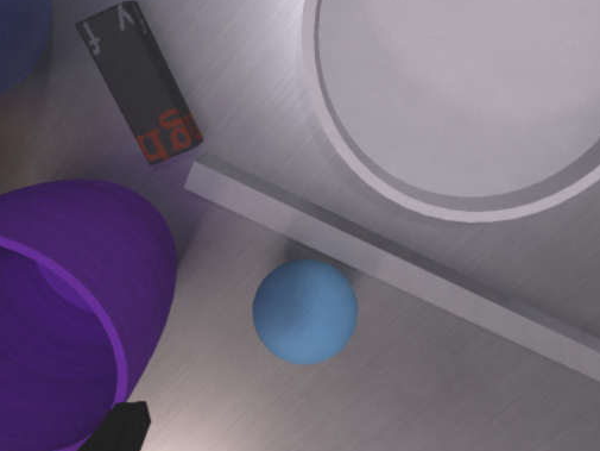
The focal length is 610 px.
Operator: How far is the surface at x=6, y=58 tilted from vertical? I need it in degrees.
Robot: 6 degrees
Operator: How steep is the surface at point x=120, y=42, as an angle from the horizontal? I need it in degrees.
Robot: 0 degrees
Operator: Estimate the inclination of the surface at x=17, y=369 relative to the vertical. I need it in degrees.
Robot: 5 degrees
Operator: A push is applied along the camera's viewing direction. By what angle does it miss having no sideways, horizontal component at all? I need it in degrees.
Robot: 21 degrees
